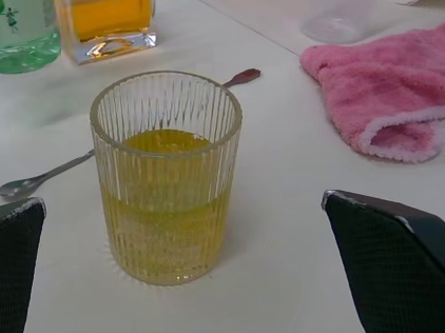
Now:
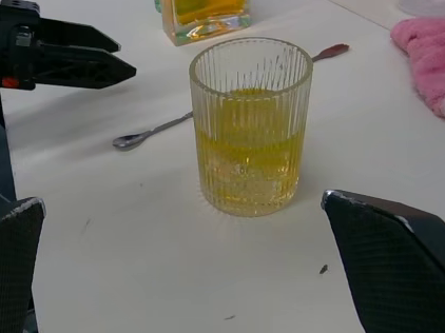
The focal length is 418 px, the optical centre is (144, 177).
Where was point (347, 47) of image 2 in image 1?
[259, 73]
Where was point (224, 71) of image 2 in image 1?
[133, 110]
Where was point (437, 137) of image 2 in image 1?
[358, 176]
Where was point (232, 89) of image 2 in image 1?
[144, 132]
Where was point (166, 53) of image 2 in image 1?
[62, 73]
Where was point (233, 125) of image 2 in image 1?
[149, 187]
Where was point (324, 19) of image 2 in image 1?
[232, 40]
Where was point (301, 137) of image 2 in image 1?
[228, 192]
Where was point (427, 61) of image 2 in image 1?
[340, 92]
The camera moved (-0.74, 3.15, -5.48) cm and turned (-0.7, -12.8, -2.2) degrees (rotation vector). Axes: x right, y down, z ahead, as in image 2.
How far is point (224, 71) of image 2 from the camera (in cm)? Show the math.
In image 1: (133, 110)
Lens distortion: small
Corrected for the turn = (133, 110) rotated by (0.7, 12.8, 2.2) degrees = (230, 105)
Shift in y = 105 - 71 = 34 px
Pixels from centre = 105 - 177 = -72 px
Depth = (focal length * move down - pixels from centre * move ahead) / shift = (418 * 3.15 - (-72) * (-5.48)) / 34 = (1316.7 - 394.56) / 34 = 922.14 / 34 = 27.1 cm
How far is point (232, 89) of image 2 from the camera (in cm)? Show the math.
In image 1: (144, 132)
Lens distortion: small
Corrected for the turn = (144, 132) rotated by (0.7, 12.8, 2.2) degrees = (241, 127)
Shift in y = 127 - 89 = 38 px
Pixels from centre = 127 - 177 = -50 px
Depth = (focal length * move down - pixels from centre * move ahead) / shift = (418 * 3.15 - (-50) * (-5.48)) / 38 = (1316.7 - 274) / 38 = 1042.7 / 38 = 27.4 cm
